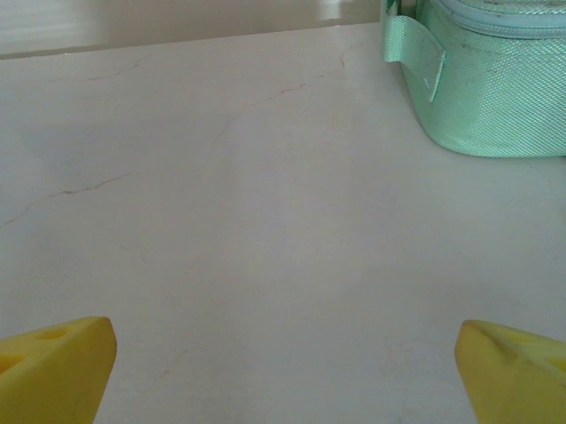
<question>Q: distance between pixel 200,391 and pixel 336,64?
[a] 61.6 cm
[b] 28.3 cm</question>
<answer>b</answer>
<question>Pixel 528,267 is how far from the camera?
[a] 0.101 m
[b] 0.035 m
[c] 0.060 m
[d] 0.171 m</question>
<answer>d</answer>
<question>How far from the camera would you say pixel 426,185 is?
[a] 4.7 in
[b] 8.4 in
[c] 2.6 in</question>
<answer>b</answer>
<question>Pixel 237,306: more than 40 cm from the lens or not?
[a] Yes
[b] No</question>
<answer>b</answer>
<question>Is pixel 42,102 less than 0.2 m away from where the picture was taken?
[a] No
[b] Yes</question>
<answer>a</answer>
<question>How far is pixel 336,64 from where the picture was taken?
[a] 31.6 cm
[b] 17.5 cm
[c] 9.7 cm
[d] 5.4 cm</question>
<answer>a</answer>
